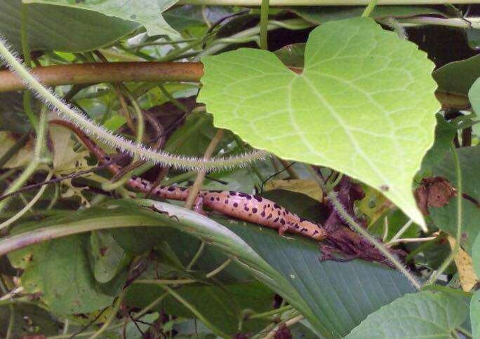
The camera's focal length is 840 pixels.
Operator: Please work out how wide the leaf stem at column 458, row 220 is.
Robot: 0.2 cm
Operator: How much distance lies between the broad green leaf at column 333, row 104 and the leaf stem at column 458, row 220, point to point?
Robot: 14.7 cm
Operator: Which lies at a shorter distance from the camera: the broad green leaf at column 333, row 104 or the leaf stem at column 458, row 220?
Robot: The broad green leaf
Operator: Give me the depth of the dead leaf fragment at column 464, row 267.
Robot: 44.3 cm
